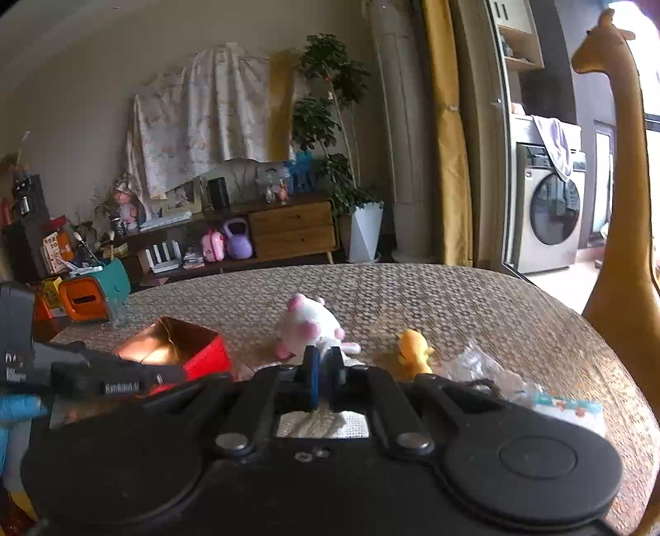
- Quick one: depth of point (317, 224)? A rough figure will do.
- Point (317, 224) appears at a camera distance of 1.82 m.
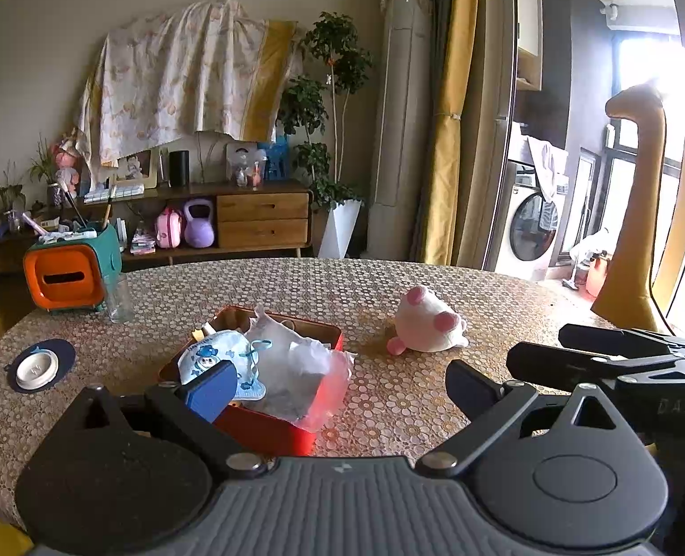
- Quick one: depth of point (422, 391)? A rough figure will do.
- Point (422, 391) appears at a camera distance of 0.42 m.
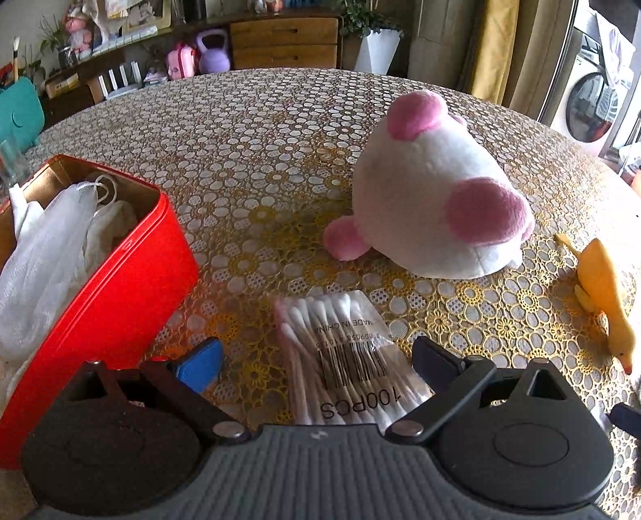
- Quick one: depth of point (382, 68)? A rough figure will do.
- Point (382, 68) appears at a camera distance of 1.32 m.
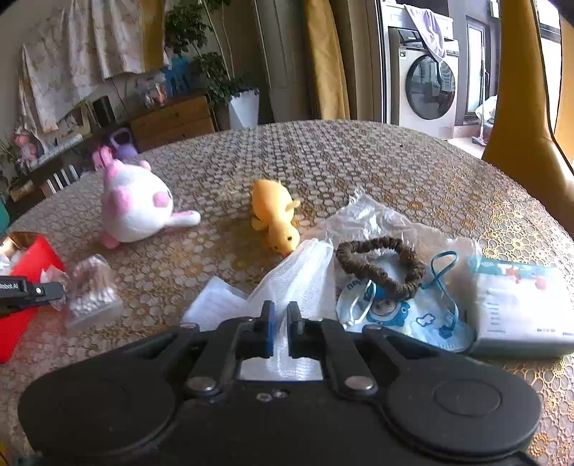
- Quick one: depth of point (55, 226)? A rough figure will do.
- Point (55, 226) appears at a camera distance of 0.39 m.
